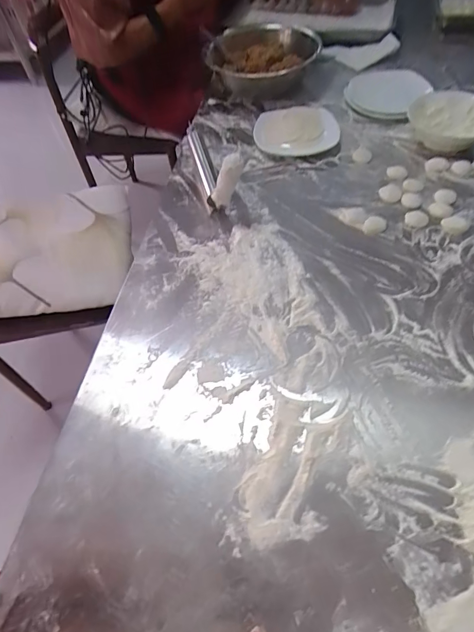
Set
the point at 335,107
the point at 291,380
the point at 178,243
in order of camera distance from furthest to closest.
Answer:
1. the point at 335,107
2. the point at 178,243
3. the point at 291,380

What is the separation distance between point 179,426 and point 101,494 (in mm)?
121

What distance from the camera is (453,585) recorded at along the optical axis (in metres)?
0.40

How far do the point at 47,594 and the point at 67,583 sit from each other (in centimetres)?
2.2

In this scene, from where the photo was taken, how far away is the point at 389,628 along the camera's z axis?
389 mm

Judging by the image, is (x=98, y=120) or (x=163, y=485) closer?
(x=163, y=485)

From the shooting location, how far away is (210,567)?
0.43 metres

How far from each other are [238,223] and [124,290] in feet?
0.79

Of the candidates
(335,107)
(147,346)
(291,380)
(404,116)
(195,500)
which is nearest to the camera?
(195,500)

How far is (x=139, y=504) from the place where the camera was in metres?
0.47

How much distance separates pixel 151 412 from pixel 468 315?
483mm

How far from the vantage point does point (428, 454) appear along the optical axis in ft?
1.55

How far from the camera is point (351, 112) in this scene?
0.95 m

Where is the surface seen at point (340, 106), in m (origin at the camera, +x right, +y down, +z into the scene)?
(0.254, -0.511, 0.963)

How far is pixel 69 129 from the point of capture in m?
1.29

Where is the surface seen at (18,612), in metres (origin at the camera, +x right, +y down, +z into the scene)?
(-0.233, 0.316, 0.423)

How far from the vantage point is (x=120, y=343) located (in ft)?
2.01

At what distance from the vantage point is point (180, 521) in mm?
457

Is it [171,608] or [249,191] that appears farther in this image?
[249,191]

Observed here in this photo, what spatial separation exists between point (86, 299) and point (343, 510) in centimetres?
66.2

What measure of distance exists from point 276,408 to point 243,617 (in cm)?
22.6

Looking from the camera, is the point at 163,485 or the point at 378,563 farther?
the point at 163,485

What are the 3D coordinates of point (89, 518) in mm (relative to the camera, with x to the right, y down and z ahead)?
(-175, 240, 468)
